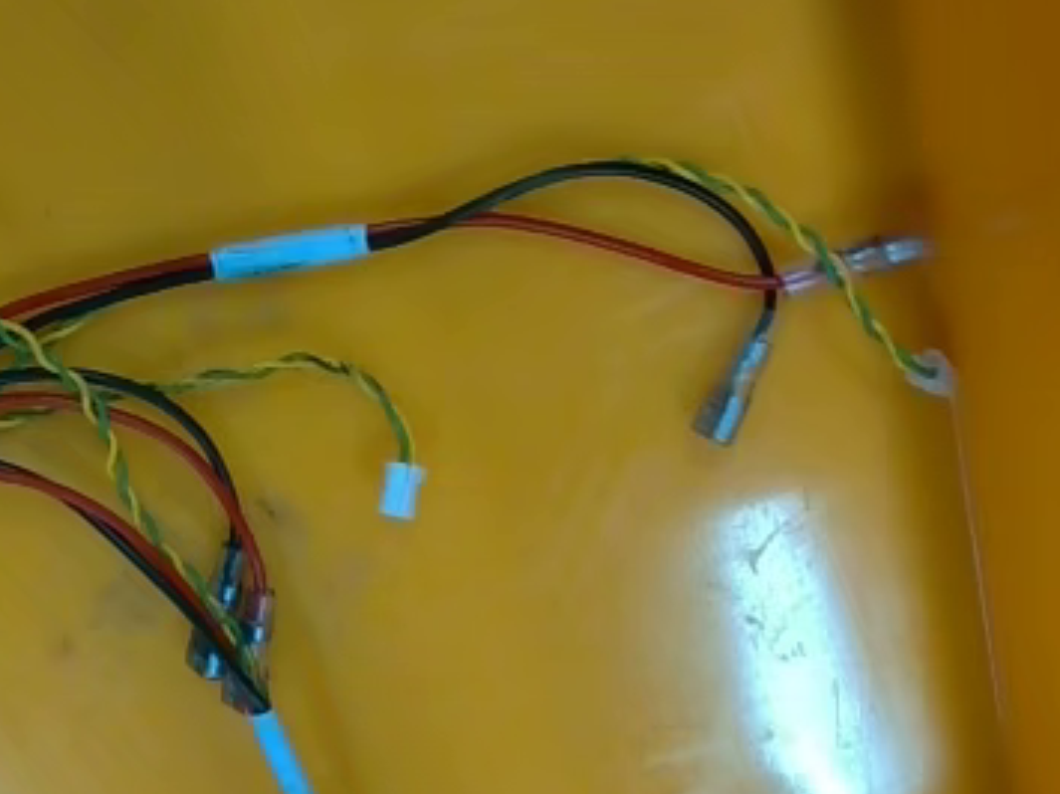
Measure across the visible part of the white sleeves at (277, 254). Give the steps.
Physical size: about 2.2 cm
Edges: (214, 264), (364, 241)
Size in the image = sqrt((364 - 214)^2 + (264 - 241)^2) = 152 px
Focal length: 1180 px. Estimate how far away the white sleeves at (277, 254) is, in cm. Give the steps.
Depth = focal length * physical size / size in the image = 1180 * 2.2 / 152 = 17.1 cm
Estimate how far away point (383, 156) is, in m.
0.168
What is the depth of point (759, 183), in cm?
17.3
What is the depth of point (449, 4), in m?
0.162
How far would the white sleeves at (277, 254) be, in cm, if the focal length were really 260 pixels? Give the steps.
Depth = focal length * physical size / size in the image = 260 * 2.2 / 152 = 3.8 cm
